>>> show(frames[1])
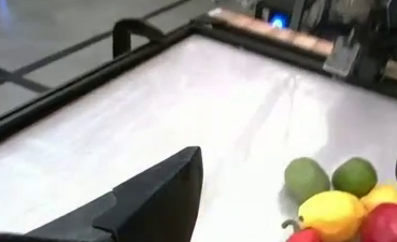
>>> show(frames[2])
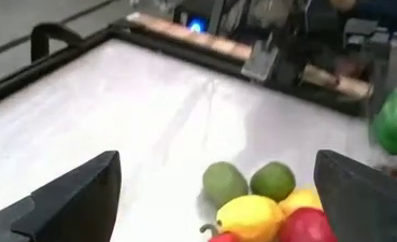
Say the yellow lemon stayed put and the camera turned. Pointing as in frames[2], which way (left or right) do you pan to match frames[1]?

Left.

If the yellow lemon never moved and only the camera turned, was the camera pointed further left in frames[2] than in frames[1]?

No.

